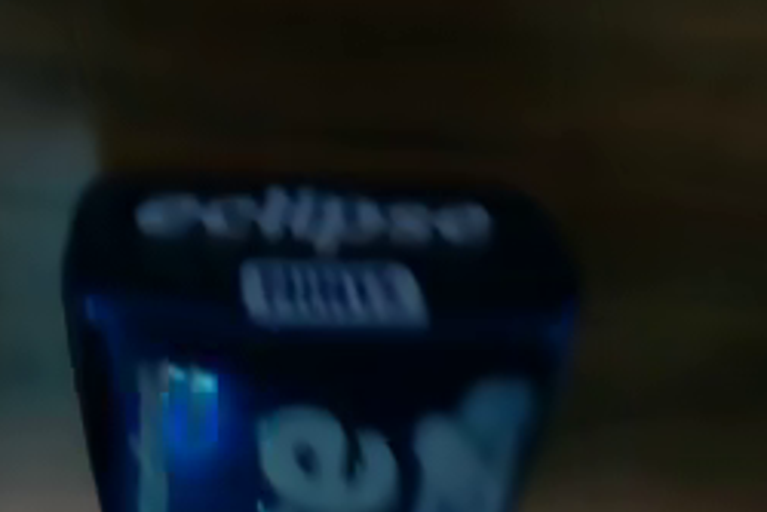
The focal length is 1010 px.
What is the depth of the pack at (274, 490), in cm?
8.3
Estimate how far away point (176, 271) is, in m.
0.078
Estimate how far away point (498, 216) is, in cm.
8.7
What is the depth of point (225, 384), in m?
0.074
